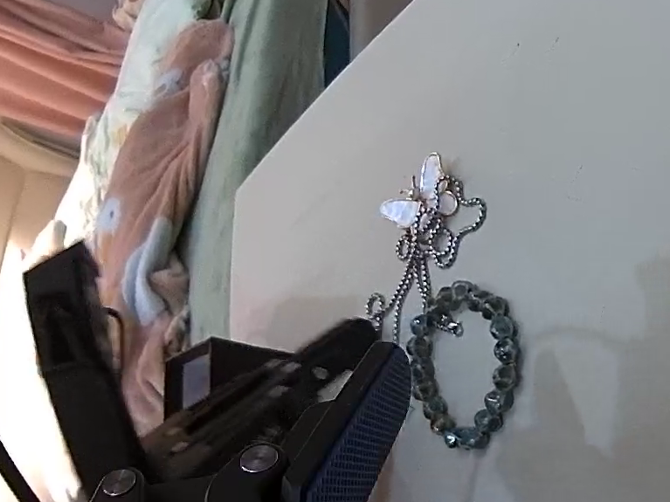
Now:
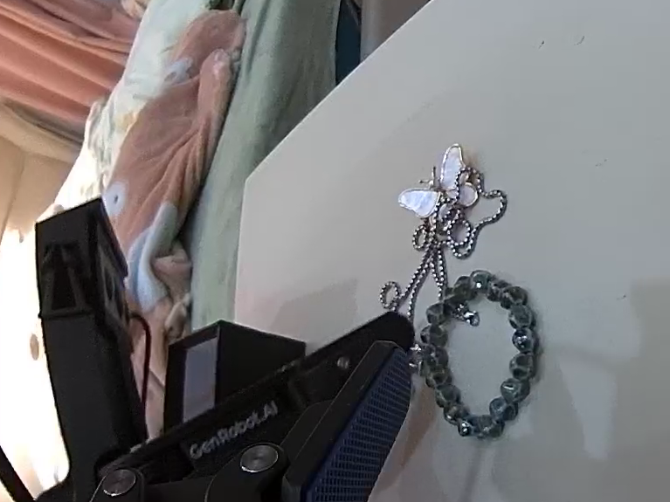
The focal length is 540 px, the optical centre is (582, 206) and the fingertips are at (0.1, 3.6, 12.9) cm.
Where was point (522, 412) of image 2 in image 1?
[508, 422]
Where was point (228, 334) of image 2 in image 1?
[220, 350]
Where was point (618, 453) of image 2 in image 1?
[622, 446]
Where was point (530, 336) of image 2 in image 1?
[511, 347]
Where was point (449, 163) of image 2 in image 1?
[428, 172]
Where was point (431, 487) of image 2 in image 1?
[424, 496]
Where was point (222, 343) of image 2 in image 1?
[215, 360]
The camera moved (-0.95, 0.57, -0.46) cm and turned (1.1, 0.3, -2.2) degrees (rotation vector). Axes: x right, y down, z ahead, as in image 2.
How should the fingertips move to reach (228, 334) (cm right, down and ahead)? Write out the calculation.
Match in image 1: (220, 350)
Lens distortion: too large to triangulate
Depth by eye ≈ 24.0 cm
Right of the camera ≈ -19.2 cm
Down from the camera ≈ 6.9 cm
From the fingertips = (right, down, depth) - fingertips = (-19.2, 6.9, 24.0) - (0.1, 3.6, 12.9) = (-19.3, 3.3, 11.1) cm
Between the fingers? no
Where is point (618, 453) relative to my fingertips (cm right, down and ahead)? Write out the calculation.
Match in image 1: (622, 446)
Lens distortion: too large to triangulate
Depth by eye ≈ 16.5 cm
Right of the camera ≈ 1.2 cm
Down from the camera ≈ 8.2 cm
From the fingertips = (right, down, depth) - fingertips = (1.2, 8.2, 16.5) - (0.1, 3.6, 12.9) = (1.1, 4.6, 3.6) cm
Between the fingers? no
